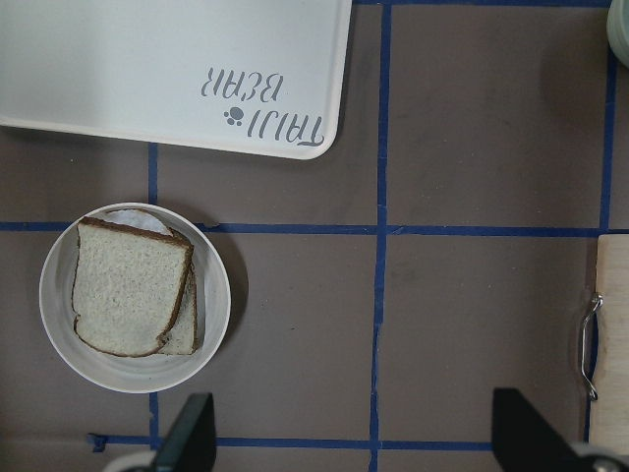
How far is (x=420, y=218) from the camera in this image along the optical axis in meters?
0.486

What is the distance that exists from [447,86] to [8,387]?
1.905 feet

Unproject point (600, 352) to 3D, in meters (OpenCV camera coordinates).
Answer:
(0.305, 0.125, 0.488)

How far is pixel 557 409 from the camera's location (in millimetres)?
499

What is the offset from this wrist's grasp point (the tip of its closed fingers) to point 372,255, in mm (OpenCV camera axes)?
(49, -37, 329)

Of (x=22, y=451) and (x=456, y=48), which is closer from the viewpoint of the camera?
(x=456, y=48)

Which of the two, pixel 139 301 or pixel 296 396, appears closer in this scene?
pixel 139 301

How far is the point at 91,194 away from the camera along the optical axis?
490 millimetres

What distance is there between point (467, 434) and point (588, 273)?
0.714 feet

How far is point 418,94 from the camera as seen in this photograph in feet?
1.562

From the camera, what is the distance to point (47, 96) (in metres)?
0.479

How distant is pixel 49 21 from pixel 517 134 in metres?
0.502

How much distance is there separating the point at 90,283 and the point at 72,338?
0.081m

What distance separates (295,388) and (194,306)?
0.143m

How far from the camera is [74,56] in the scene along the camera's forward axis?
1.562 feet

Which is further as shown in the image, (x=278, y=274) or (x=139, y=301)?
(x=278, y=274)

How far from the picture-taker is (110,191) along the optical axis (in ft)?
1.604

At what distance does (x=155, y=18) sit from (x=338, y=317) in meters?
0.367

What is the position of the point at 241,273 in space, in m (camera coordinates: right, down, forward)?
(-0.081, 0.041, 0.493)

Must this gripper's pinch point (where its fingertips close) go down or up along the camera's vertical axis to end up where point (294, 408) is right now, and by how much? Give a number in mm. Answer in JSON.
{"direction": "down", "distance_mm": 132}

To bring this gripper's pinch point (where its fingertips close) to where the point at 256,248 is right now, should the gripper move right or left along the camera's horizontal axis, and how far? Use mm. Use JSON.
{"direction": "left", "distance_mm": 77}

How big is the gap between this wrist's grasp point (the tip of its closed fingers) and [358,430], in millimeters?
379

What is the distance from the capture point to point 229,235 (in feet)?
1.608

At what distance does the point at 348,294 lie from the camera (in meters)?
0.493

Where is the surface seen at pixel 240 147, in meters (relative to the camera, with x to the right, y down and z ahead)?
(-0.080, -0.092, 0.478)
